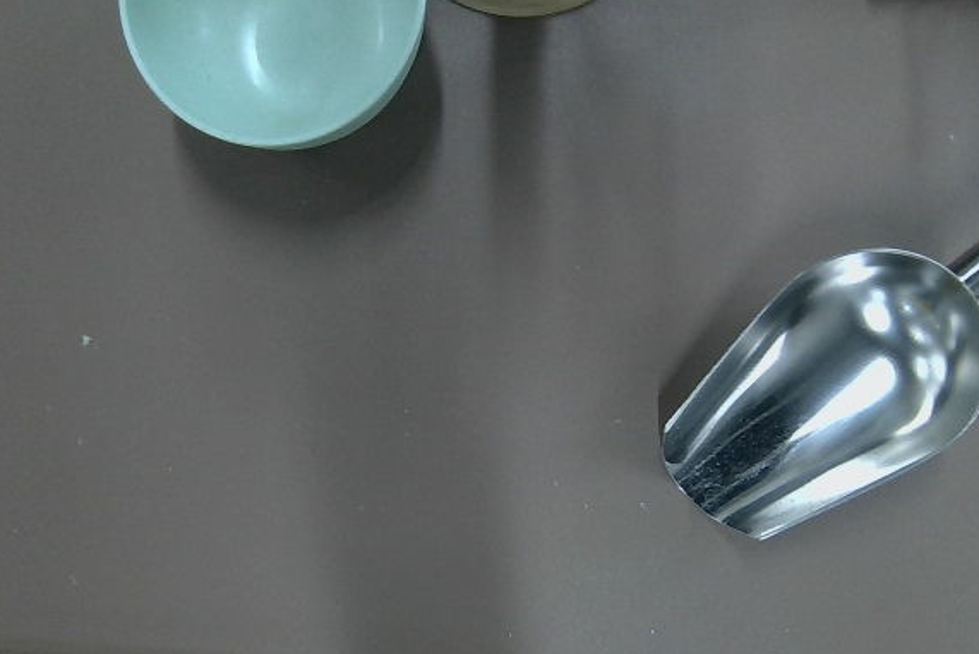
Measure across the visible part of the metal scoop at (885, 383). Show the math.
Physical span ≈ 9.4 cm
Edge pixels: (825, 263), (922, 458)
Span in the image = sqrt((922 - 825)^2 + (458 - 263)^2) = 218 px
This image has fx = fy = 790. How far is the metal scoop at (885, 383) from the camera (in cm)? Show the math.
Depth = focal length * physical span / span in the image = 790 * 9.4 / 218 = 34.1 cm
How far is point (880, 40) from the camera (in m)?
0.366
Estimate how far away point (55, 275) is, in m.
0.402
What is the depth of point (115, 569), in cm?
40.6
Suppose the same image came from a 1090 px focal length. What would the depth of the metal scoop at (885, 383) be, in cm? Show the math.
Depth = focal length * physical span / span in the image = 1090 * 9.4 / 218 = 47.0 cm
